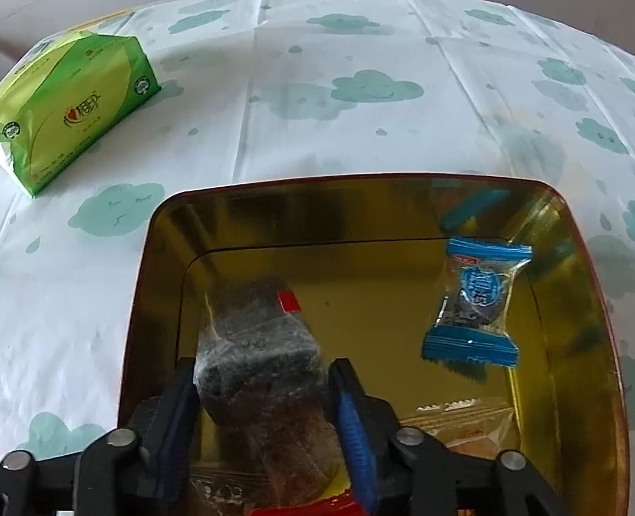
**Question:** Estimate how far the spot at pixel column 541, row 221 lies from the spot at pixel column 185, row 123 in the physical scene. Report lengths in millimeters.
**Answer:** 222 millimeters

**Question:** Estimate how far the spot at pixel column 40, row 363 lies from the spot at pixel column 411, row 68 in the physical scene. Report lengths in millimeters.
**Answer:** 323 millimeters

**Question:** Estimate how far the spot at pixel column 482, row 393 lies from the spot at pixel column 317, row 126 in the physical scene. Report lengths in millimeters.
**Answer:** 177 millimeters

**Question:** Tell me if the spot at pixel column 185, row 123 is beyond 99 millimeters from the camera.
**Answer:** yes

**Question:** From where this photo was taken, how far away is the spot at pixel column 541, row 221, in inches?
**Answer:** 5.7 inches

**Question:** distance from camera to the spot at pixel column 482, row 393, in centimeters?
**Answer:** 14.3 centimeters

